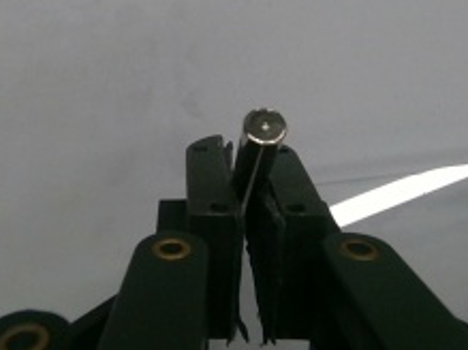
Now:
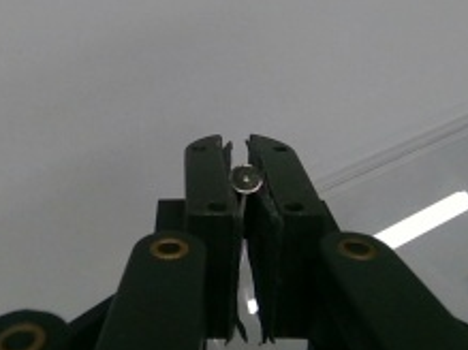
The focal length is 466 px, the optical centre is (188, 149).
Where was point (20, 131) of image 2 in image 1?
[414, 35]
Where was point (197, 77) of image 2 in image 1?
out of view
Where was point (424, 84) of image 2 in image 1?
out of view
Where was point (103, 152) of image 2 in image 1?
out of view
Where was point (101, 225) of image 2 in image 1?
out of view
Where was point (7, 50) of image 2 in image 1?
out of view
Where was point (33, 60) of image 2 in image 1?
out of view
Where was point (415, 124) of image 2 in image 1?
out of view
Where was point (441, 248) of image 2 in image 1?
out of view
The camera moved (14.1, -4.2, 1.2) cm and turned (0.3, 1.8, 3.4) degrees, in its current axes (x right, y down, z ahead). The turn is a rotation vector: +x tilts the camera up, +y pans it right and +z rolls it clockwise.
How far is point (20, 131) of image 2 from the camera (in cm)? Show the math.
Same point in image 1: (414, 35)
Lens distortion: small
With the camera's turn undone = (414, 35) rotated by (-0.3, -1.8, -3.4) degrees = (389, 27)
Disparity in x = 389 - 20 = 369 px
Pixels from centre = 389 - 188 = 201 px
Depth = (focal length * move right - pixels from centre * move ahead) / disparity = (466 * 14.1 - 201 * 1.2) / 369 = (6570.6 - 241.2) / 369 = 6329.4 / 369 = 17.2 cm
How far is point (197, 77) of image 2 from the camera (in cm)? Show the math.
Same point in image 1: out of view, so can't triangulate
Depth ~ 18.0 cm
